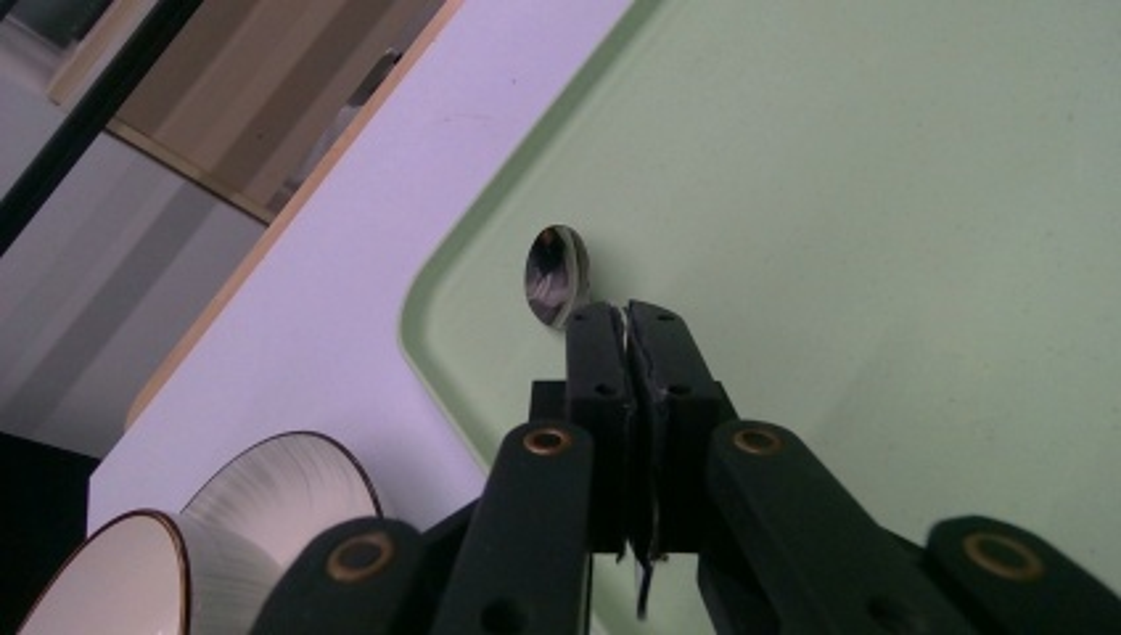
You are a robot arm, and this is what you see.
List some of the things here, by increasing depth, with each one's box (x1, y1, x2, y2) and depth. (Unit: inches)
- green tray: [402, 0, 1121, 587], 6.1 in
- white bowl: [21, 511, 283, 635], 7.4 in
- white bowl: [182, 431, 381, 569], 9.2 in

